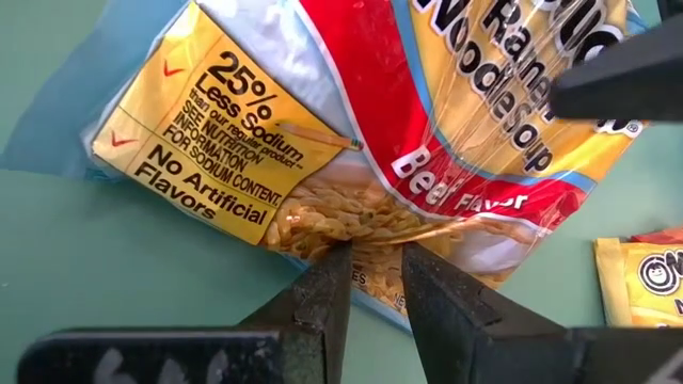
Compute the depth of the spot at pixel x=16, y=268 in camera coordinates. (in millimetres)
Estimated at 73 millimetres.
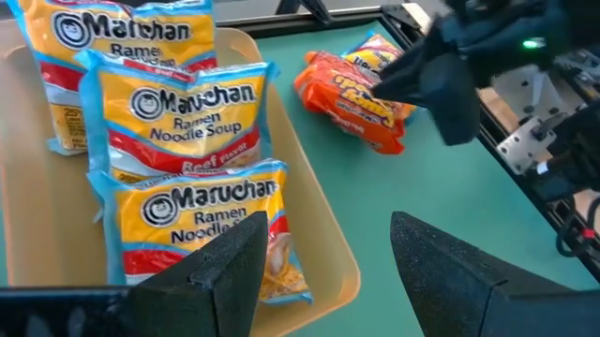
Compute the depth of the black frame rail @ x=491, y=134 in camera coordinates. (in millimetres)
Estimated at 471 millimetres.
